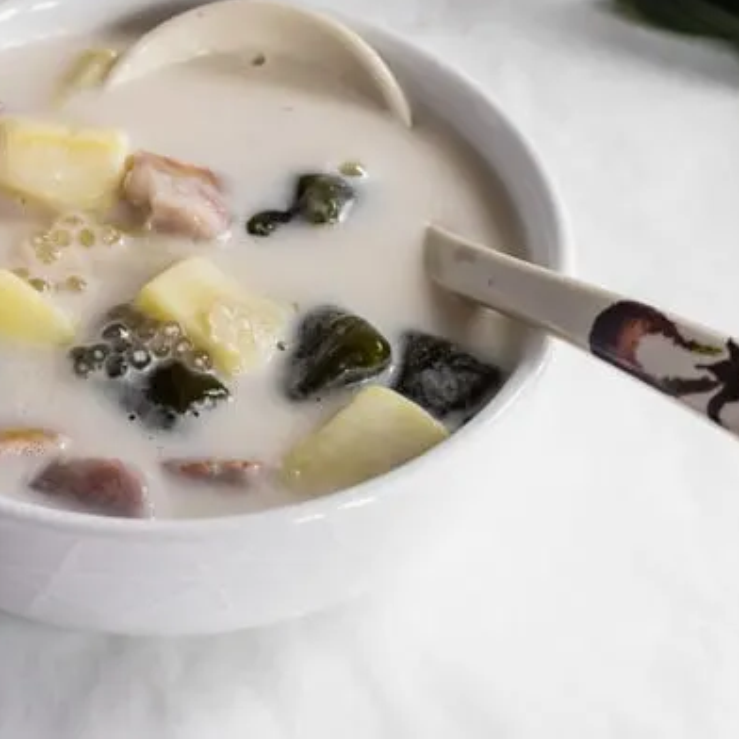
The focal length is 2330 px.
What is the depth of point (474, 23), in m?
0.606
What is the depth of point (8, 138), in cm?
47.3
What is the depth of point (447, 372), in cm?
43.6
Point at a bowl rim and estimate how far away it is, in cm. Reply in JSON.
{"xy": [89, 519], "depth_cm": 38.9}
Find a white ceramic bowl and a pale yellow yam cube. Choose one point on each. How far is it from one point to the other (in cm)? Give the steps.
White ceramic bowl: at (119, 547), depth ≈ 39.0 cm
Pale yellow yam cube: at (361, 442), depth ≈ 42.0 cm
Difference in the image plane ≈ 4.5 cm
Depth difference = 42.0 - 39.0 = 3.0 cm
Distance = sqrt(difference in the image plane^2 + depth difference^2) = sqrt(4.5^2 + 3.0^2) = 5.4 cm
